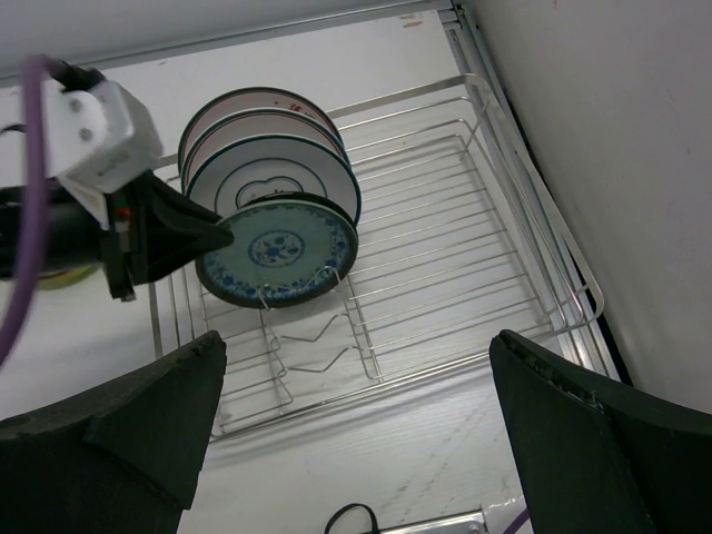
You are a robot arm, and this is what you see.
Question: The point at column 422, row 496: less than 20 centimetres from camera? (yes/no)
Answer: no

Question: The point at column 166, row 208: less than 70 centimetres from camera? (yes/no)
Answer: yes

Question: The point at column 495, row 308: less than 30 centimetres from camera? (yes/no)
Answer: no

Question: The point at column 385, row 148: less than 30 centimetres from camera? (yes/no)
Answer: no

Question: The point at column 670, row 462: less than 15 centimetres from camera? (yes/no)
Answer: yes

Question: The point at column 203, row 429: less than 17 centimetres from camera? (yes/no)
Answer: yes

